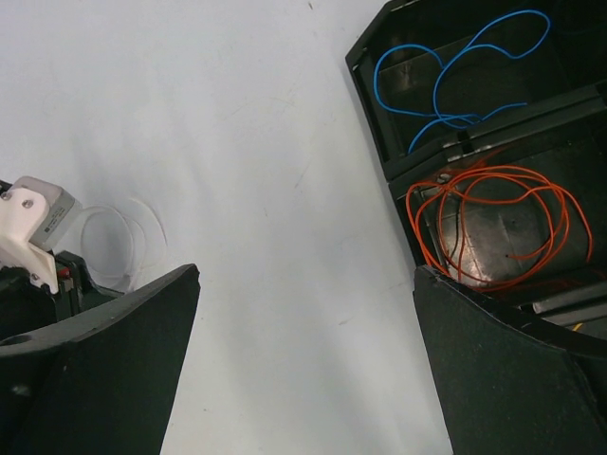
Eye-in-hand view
the spot at pixel (540,348) vs the spot at pixel (84,231), which is further away
(A) the spot at pixel (540,348)
(B) the spot at pixel (84,231)
B
How far does the camera sit from the spot at pixel (450,365)?
(A) 6 cm
(B) 11 cm
B
Give me the direct distance from the spot at pixel (570,67) to the spot at pixel (540,348).
(A) 7 cm
(B) 15 cm
(C) 67 cm
(D) 32 cm
D
What depth would a depth sensor at the camera report for the spot at pixel (376,43)?
(A) 11 cm
(B) 18 cm
(C) 6 cm
(D) 30 cm
D
Is the separation between the spot at pixel (570,67) and the camera under 13 cm?
(A) No
(B) Yes
A
